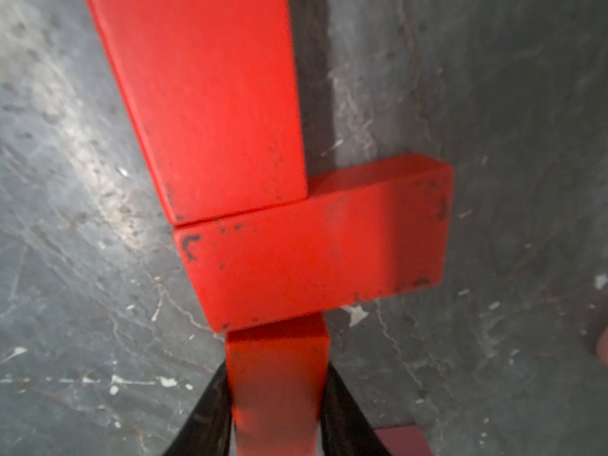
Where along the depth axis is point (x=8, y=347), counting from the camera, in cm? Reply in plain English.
The distance between the lens and point (x=8, y=347) is 7.5 centimetres.
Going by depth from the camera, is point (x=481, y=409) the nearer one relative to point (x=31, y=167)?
No.
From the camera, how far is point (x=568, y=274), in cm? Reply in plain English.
Point (x=568, y=274) lies at roughly 10.2 centimetres from the camera.
